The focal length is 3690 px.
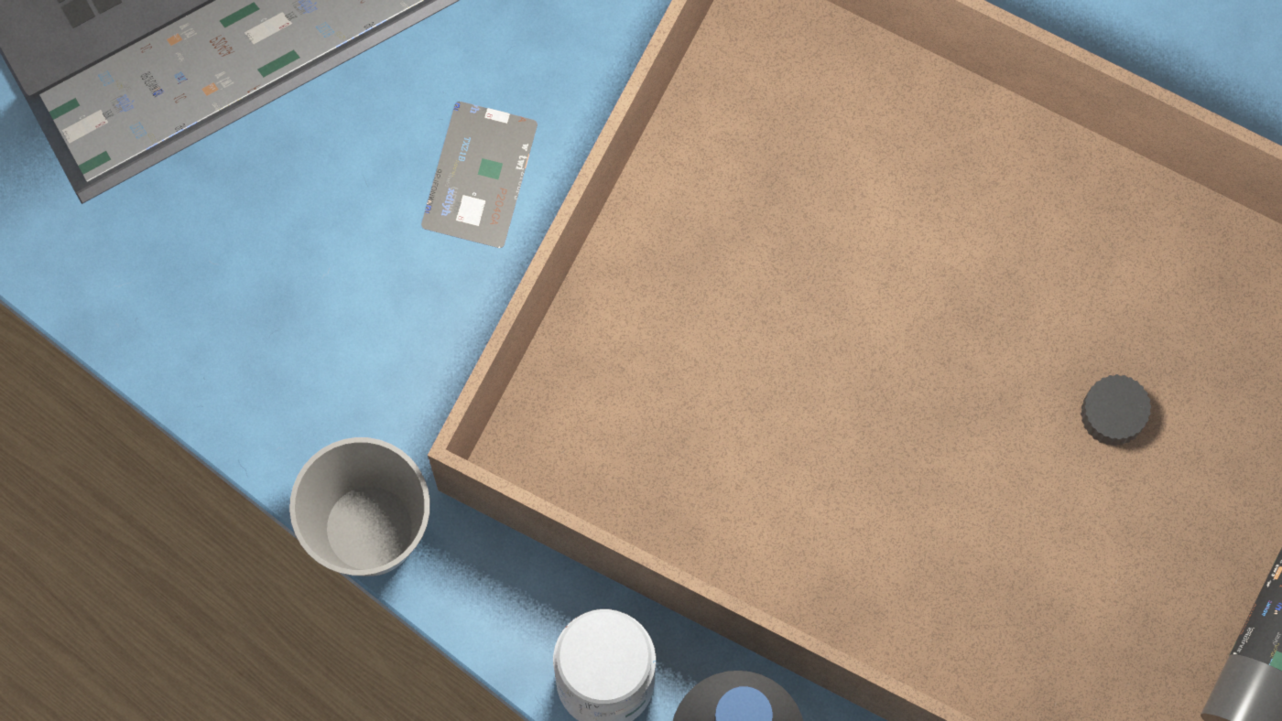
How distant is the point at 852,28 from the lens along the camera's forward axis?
2341 mm

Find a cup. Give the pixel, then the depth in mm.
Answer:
[360, 506], 2276 mm

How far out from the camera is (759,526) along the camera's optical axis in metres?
2.275

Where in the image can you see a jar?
(604, 667)

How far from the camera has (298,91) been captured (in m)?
2.335

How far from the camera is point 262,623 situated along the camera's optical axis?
126.42 inches

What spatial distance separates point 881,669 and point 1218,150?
377mm

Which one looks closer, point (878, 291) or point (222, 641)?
point (878, 291)

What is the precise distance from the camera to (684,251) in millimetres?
2311

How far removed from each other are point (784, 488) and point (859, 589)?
78mm

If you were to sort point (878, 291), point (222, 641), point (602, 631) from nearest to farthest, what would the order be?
point (602, 631) → point (878, 291) → point (222, 641)

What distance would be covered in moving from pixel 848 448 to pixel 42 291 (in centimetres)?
51.2

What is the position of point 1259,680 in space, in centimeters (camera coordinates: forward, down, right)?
(219.7, 19.0, 36.8)

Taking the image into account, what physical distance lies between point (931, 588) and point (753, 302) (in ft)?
0.691

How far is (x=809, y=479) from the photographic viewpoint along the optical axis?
228.1cm

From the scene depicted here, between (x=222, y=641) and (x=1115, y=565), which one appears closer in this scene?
(x=1115, y=565)

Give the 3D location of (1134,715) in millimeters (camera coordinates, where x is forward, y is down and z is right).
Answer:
(2251, 216, 301)

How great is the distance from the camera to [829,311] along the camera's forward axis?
2303 mm

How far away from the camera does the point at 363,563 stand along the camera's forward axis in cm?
226.9
